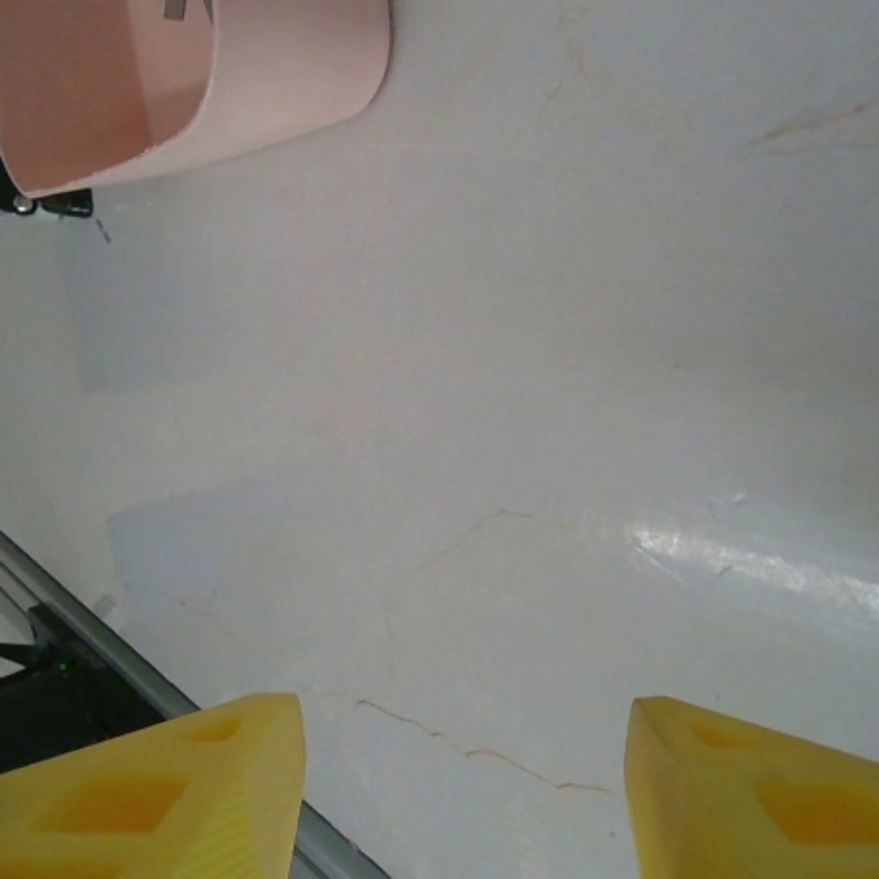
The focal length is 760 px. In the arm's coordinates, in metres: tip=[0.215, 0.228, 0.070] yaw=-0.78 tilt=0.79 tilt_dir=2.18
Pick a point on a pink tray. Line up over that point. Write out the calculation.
Pink tray: pixel (106, 91)
Where the gripper would land: (700, 572)
Offset right in the picture ≈ -0.192 m
Offset up in the picture ≈ 0.093 m
Picture right, in the arm's axes = (cos(yaw), sin(yaw)) = (cos(-0.78), sin(-0.78)) = (0.711, -0.703)
Picture up, in the arm's axes = (-sin(yaw), cos(yaw)) = (0.703, 0.711)
Move = offset right × picture right + offset up × picture up = -0.192 × (0.711, -0.703) + 0.093 × (0.703, 0.711) = (-0.071, 0.201) m
Target = tip + move = (0.215, 0.228) + (-0.071, 0.201) = (0.144, 0.429) m
Length of the move = √((-0.071)² + 0.201²) = 0.213 m
Lined up before moving (within 0.02 m)? 0.213 ≥ 0.02, so no
